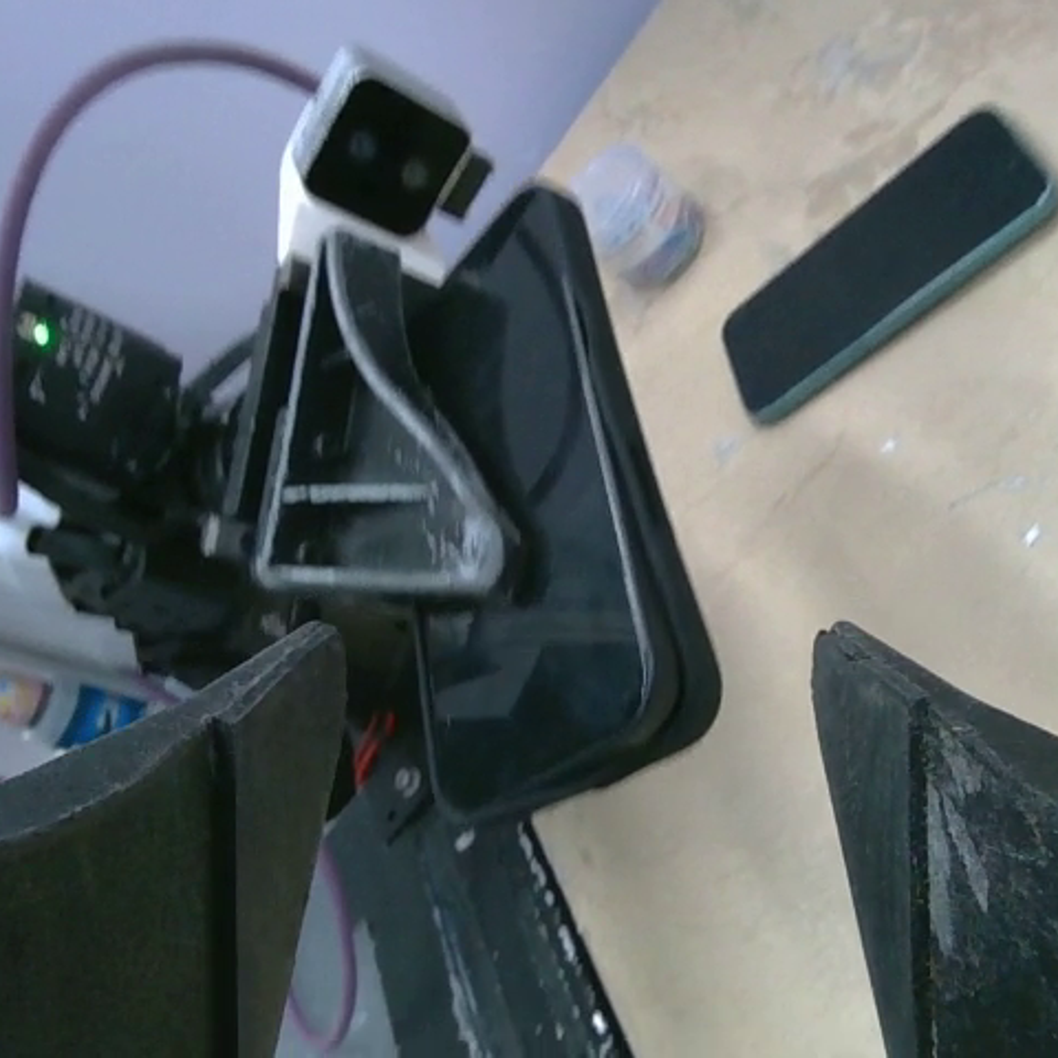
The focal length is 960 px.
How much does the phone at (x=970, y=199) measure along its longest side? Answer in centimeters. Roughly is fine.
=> 14 centimeters
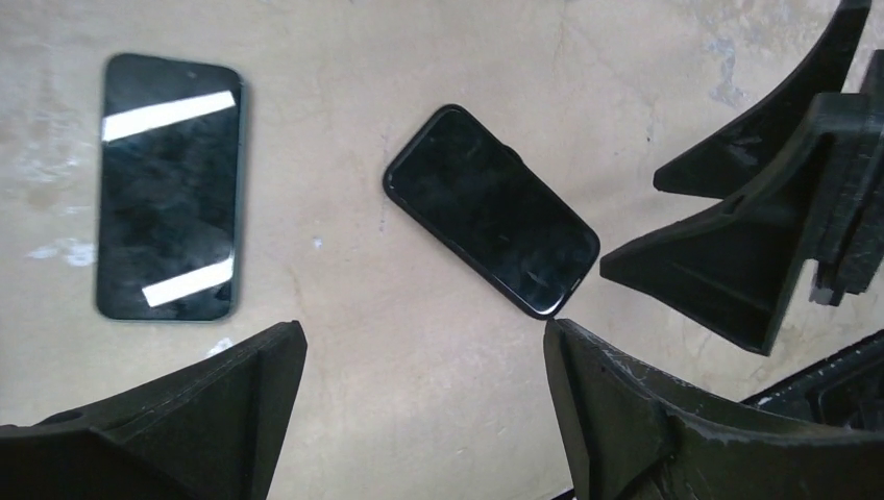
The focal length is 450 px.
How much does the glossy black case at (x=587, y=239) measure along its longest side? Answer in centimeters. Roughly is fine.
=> 15 centimeters
